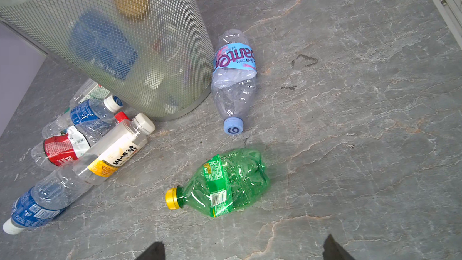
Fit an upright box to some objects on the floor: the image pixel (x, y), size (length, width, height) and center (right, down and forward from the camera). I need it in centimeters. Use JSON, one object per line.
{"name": "green plastic bottle", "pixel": [232, 180], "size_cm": [14.7, 7.8, 4.9], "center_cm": [-1.7, 8.1, 28.3]}

